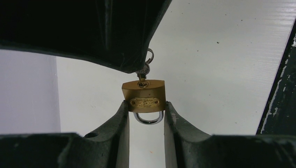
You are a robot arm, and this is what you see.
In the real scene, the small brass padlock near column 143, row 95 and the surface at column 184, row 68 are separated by 20.7 cm, point to point.
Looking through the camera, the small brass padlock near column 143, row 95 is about 12.7 cm away.
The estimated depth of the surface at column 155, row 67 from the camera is 35.4 cm.
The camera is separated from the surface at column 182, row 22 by 30.0 cm.
